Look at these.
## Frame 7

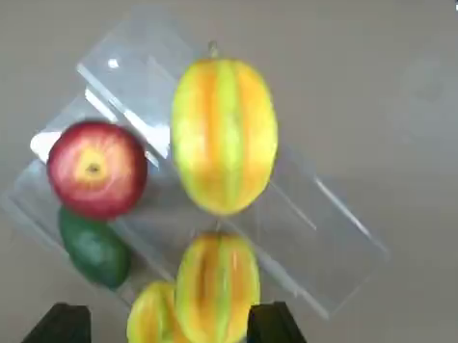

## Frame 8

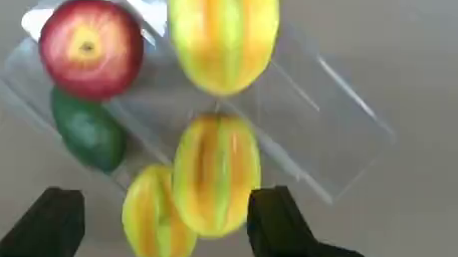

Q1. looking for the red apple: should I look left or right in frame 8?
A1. left

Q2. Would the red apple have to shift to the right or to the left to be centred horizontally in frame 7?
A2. right

